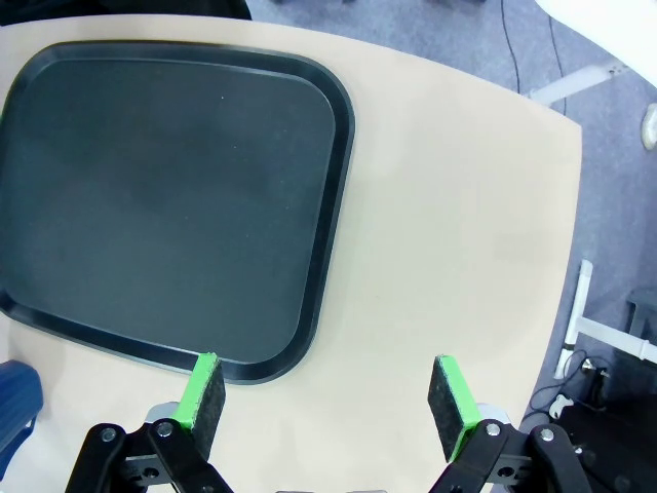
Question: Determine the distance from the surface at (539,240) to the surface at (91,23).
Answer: 49.6 cm

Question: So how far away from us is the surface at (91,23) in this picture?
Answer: 26.1 cm

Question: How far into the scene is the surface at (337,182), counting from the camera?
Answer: 28.2 cm

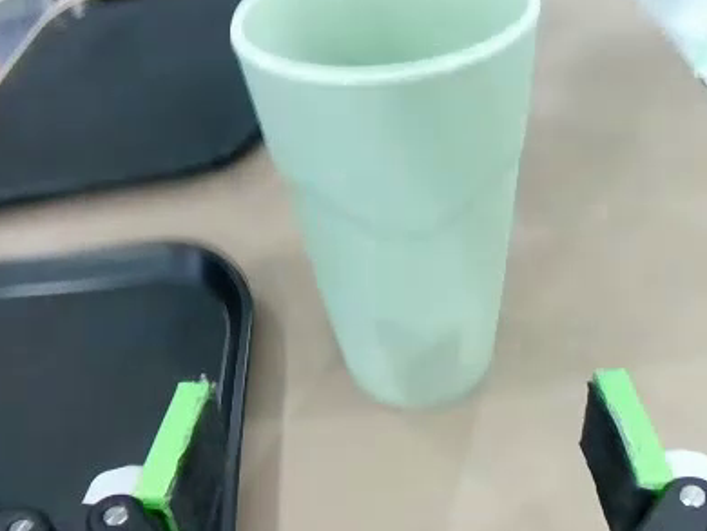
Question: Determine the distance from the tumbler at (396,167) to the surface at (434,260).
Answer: 4.0 cm

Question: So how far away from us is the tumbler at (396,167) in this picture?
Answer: 16.4 cm

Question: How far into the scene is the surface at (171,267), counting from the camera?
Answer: 32.8 cm

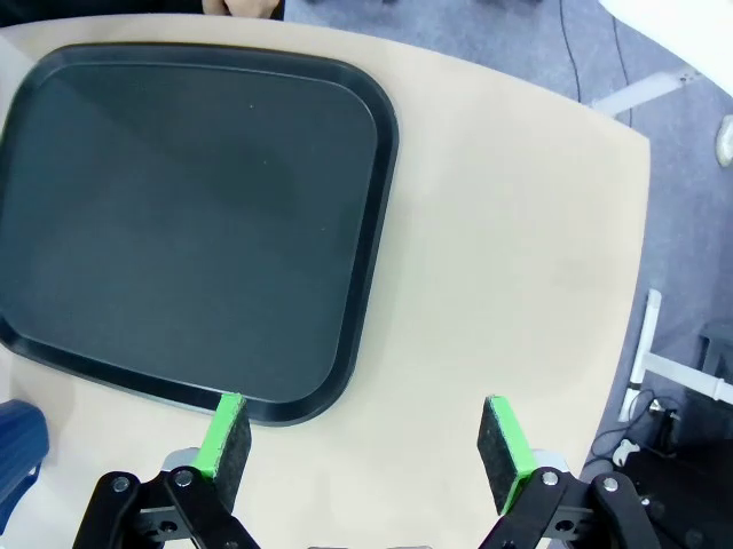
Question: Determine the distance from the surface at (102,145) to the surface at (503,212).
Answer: 32.4 cm

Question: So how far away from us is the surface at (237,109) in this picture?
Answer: 27.8 cm

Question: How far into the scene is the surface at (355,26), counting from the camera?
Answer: 109.9 cm

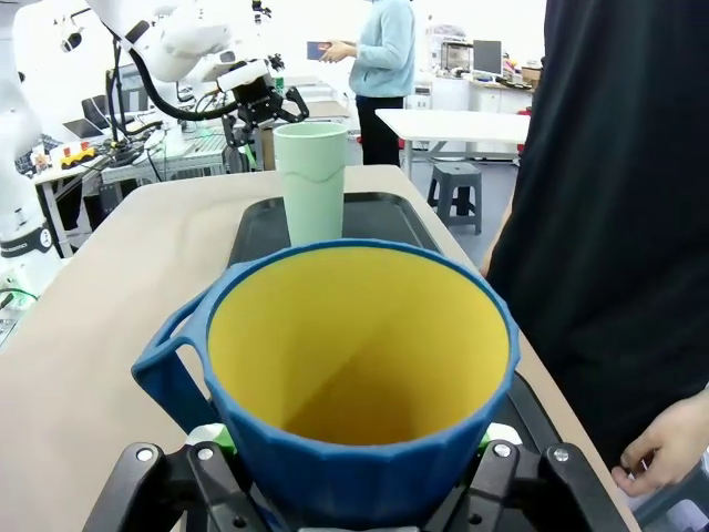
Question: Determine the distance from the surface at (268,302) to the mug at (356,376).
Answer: 4.6 cm

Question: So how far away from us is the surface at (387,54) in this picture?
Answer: 169.9 cm

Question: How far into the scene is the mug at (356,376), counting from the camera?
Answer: 14.3 cm

